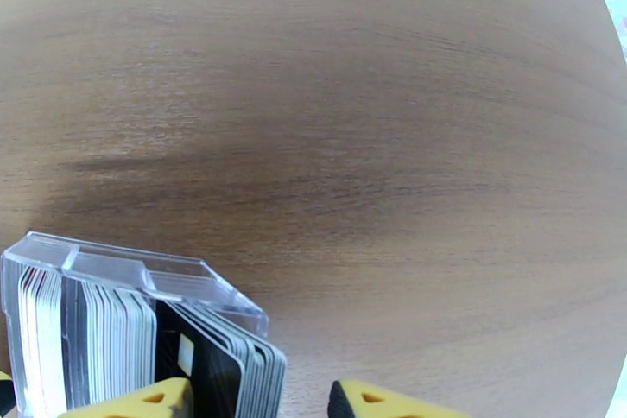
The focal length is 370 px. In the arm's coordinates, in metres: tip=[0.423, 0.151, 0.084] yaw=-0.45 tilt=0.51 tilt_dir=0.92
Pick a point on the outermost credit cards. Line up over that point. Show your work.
Outermost credit cards: at (221, 358)
Going straight down, the gripper lands at: (284, 383)
Error right in the image ≈ -0.016 m
Error up in the image ≈ 0.010 m
Image right, in the arm's axes = (cos(yaw), sin(yaw)) = (cos(-0.45), sin(-0.45)) = (0.900, -0.435)
Image up, in the arm's axes = (-sin(yaw), cos(yaw)) = (0.435, 0.900)
Move = error right * image right + error up * image up = -0.016 * (0.900, -0.435) + 0.010 * (0.435, 0.900) = (-0.010, 0.016) m
Goal = tip + move = (0.423, 0.151) + (-0.010, 0.016) = (0.413, 0.167) m
Length of the move = sqrt((-0.010)^2 + 0.016^2) = 0.019 m
Lined up to begin with (within 0.02 m)? 0.019 < 0.02, so yes
